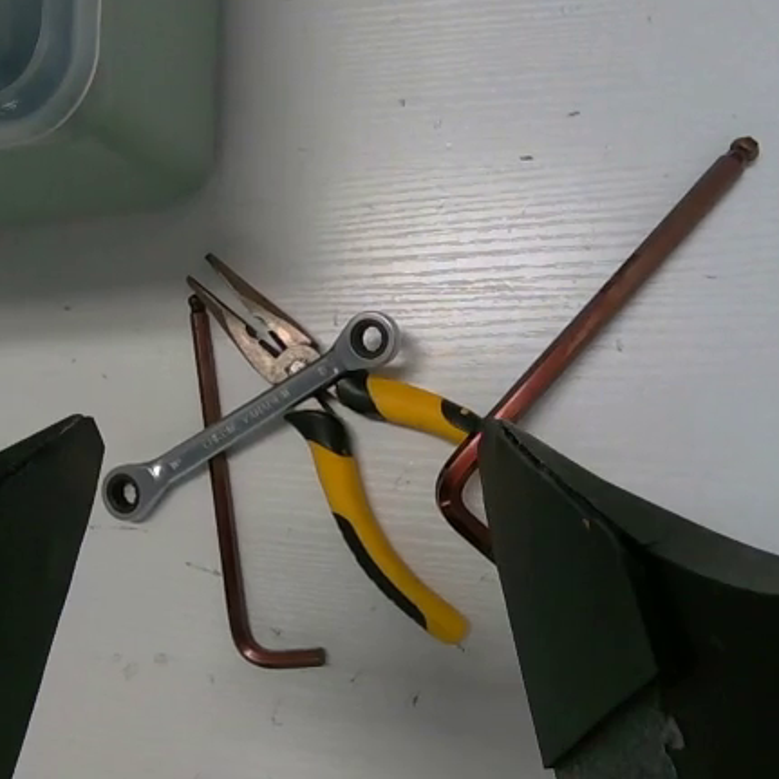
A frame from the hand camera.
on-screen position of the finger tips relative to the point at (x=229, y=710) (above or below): Above
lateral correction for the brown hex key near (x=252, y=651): Left
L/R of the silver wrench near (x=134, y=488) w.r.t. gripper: Left
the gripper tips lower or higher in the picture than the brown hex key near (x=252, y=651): Higher
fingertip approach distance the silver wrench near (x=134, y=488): 5.7 centimetres
